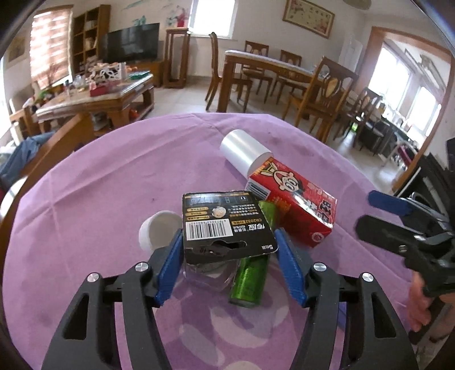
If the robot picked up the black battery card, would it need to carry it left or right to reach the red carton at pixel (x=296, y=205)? right
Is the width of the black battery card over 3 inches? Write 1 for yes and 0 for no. 0
